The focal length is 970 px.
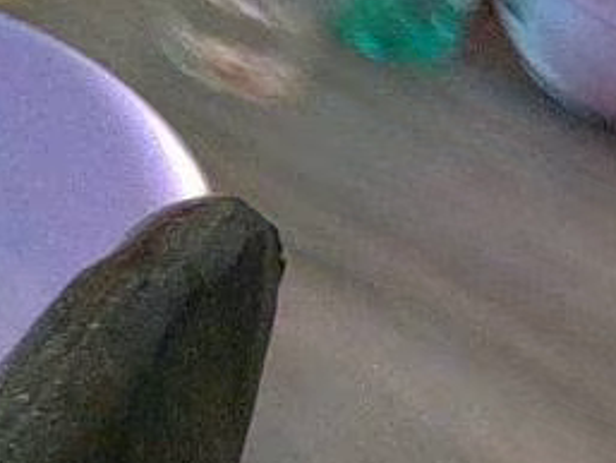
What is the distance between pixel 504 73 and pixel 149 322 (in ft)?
1.39

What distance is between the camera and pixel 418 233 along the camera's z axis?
33.8 centimetres

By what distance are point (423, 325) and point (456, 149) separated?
4.70 inches

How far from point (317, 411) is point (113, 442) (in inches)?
7.61

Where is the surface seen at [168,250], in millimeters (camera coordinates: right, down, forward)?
(-11, 1, 84)

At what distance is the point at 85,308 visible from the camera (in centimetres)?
7.6

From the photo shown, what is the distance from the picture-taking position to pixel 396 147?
0.38 m

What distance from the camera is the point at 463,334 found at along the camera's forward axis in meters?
0.30

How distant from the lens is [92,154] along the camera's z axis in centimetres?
22.3

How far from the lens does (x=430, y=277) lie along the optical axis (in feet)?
1.05

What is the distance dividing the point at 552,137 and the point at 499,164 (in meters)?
0.05

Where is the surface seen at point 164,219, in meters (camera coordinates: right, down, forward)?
(-0.013, -0.001, 0.092)

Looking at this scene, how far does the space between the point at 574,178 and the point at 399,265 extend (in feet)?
0.41

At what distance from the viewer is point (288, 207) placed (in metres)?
0.33

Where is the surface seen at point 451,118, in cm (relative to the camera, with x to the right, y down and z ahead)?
(6.2, -4.9, 41.6)

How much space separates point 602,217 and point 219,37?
169mm

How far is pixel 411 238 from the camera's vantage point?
335 mm

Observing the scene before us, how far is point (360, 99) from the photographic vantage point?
0.40 metres
